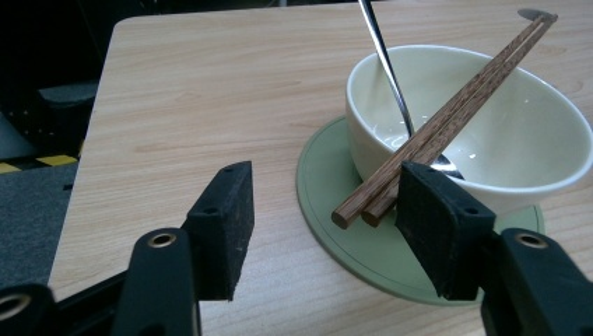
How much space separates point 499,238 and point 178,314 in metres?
0.07

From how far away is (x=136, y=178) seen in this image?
203mm

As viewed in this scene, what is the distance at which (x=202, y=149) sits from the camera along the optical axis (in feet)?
0.74

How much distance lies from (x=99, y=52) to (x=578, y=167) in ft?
4.64

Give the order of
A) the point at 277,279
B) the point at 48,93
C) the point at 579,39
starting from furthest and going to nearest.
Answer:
the point at 48,93 → the point at 579,39 → the point at 277,279

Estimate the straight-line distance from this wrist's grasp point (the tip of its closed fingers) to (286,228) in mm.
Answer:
78

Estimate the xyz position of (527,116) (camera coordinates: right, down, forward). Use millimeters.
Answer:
(137, -30, 178)

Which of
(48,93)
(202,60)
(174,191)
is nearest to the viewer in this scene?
(174,191)

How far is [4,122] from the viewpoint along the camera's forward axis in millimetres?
1045

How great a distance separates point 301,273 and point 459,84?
161 mm

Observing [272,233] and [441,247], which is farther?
[272,233]

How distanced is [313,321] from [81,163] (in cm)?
18.7

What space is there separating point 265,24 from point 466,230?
0.36m

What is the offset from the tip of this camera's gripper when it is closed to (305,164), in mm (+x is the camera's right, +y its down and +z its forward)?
(-3, -10, 99)

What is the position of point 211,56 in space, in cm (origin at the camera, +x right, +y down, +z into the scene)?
(-8.7, -11.4, 31.1)

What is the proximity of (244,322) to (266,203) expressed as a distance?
0.07m

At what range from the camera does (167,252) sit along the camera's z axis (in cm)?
6.2

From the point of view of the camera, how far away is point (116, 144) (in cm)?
22.3

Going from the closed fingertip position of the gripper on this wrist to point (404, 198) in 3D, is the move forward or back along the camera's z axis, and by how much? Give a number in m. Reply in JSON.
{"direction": "back", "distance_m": 0.021}

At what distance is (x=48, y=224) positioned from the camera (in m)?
0.90

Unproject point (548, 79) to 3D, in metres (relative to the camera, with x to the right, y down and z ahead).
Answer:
(0.260, -0.092, 0.311)

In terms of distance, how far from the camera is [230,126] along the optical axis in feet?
0.79

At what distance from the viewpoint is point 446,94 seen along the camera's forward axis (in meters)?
0.21

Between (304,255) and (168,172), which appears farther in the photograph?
(168,172)

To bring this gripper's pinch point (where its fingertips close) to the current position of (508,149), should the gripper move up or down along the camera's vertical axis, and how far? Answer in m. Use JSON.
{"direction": "up", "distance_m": 0.019}

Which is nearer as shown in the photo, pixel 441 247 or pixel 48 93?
pixel 441 247

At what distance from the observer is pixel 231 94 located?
270 mm
